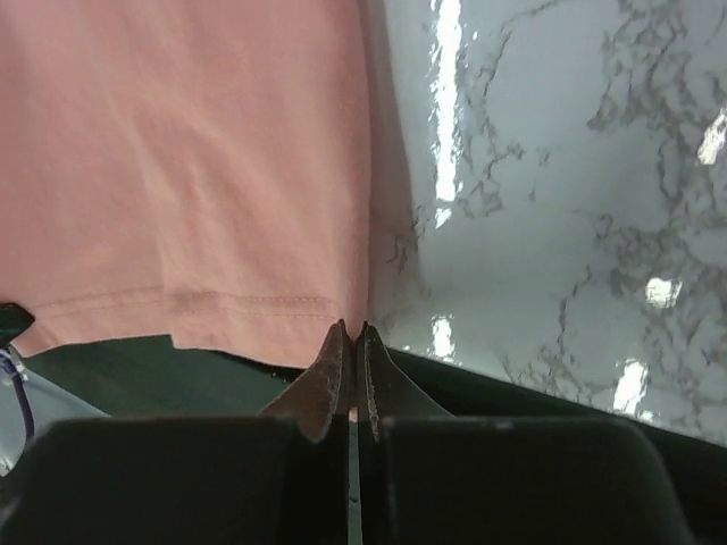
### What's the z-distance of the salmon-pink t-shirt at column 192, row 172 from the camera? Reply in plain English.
The photo places the salmon-pink t-shirt at column 192, row 172 at a depth of 159 millimeters.

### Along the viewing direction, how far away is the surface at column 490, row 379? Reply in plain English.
The surface at column 490, row 379 has a depth from the camera of 148 millimeters.

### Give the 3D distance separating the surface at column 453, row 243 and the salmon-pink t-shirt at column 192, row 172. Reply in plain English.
The actual distance between the surface at column 453, row 243 and the salmon-pink t-shirt at column 192, row 172 is close to 97 millimeters.

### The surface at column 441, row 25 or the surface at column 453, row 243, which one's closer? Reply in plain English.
Comparing the surface at column 453, row 243 with the surface at column 441, row 25, the nearer to the camera is the surface at column 441, row 25.

